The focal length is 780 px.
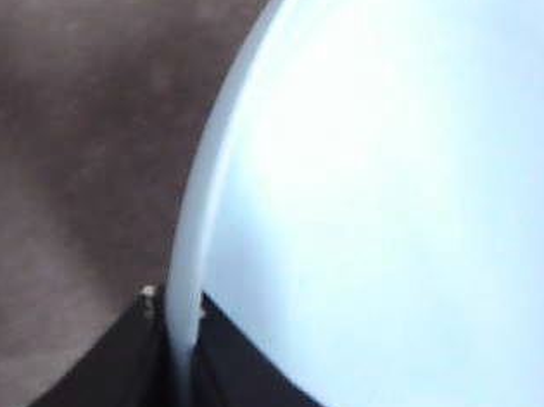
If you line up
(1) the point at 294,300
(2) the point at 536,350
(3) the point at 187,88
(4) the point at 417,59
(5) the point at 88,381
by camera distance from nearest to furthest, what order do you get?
(5) the point at 88,381 → (1) the point at 294,300 → (4) the point at 417,59 → (2) the point at 536,350 → (3) the point at 187,88

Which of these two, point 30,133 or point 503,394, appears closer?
point 503,394

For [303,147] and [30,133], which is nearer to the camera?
[303,147]

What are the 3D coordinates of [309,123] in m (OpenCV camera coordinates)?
(0.008, -0.017, 0.165)

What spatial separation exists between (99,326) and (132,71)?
0.336 ft

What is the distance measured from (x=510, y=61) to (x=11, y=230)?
0.588 feet

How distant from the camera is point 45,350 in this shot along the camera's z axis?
27.4 cm

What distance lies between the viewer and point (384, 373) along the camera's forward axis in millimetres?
179

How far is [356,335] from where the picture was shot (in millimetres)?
175

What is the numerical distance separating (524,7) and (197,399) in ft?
0.461

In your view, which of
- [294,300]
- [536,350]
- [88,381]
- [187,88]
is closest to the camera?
[88,381]

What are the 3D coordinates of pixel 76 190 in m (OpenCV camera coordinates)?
(-0.074, -0.005, 0.291)

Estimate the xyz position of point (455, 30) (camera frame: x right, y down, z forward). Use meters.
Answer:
(0.043, -0.041, 0.190)

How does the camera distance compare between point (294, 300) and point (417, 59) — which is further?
point (417, 59)

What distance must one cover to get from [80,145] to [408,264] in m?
0.156

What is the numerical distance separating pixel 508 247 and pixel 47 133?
17.4 centimetres

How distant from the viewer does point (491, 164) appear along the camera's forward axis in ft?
0.662

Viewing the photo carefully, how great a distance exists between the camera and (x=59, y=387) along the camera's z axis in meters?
0.095

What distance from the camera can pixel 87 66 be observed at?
0.306 metres

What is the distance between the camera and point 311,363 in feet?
0.545

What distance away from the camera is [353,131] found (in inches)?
6.83

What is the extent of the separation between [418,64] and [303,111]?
0.036m

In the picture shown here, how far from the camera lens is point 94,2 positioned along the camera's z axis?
12.36 inches
